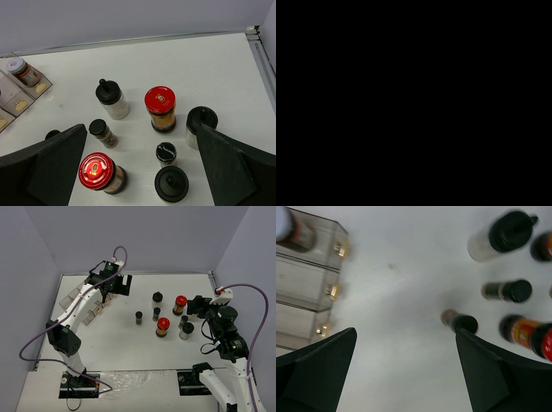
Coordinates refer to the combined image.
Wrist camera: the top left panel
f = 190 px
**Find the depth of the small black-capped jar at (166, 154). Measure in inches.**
14.1

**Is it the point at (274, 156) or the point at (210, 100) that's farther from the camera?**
point at (210, 100)

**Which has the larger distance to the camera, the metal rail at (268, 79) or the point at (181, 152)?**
metal rail at (268, 79)

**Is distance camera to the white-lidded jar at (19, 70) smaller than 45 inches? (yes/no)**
yes

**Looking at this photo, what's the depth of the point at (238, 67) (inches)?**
21.8

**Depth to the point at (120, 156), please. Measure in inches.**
18.9

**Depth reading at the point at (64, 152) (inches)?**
4.3

